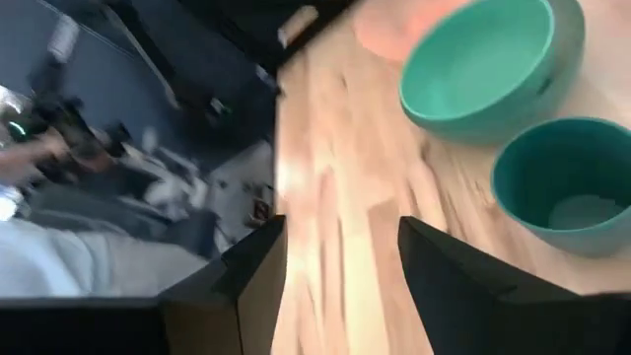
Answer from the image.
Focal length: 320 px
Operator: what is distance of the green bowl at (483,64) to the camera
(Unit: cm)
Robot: 35.3 centimeters
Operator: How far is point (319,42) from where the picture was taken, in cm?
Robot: 65.7 centimeters
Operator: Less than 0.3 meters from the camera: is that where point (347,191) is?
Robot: No
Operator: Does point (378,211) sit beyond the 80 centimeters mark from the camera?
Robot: No
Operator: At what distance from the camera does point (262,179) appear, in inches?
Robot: 23.5 inches
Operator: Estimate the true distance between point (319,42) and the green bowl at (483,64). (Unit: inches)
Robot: 15.1 inches
